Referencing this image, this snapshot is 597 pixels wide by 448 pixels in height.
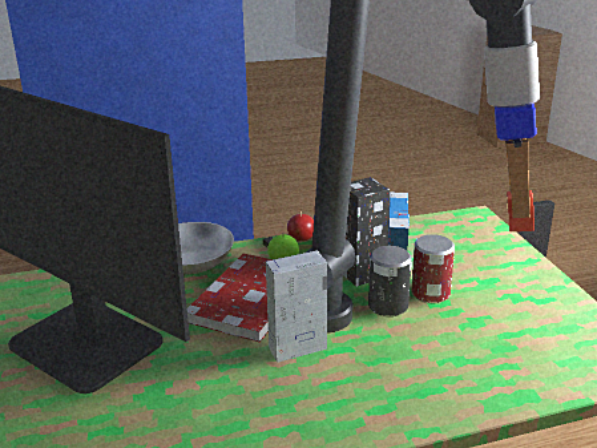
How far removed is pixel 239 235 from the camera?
2.64 meters

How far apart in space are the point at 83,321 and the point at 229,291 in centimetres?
25.8

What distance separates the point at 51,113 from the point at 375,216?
1.942ft

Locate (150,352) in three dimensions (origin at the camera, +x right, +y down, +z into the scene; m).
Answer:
(-0.244, 0.213, 1.139)

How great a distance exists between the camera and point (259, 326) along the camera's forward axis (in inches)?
45.83

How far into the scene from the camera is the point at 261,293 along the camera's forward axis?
1253 mm

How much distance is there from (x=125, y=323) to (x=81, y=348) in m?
0.09

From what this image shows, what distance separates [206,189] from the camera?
8.255 feet

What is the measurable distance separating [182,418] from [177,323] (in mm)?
149

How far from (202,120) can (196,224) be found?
1.02m

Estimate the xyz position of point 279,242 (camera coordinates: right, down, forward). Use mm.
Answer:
(-38, 37, 1352)

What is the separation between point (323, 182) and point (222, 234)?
42.0 cm

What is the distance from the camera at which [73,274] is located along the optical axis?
43.06 inches

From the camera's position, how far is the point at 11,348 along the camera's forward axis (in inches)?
45.22

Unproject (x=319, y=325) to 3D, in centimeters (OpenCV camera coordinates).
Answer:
(3.4, 16.5, 111.3)

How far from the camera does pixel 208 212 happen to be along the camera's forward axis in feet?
8.40

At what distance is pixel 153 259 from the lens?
0.94 meters

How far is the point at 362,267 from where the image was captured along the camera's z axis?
129.2cm
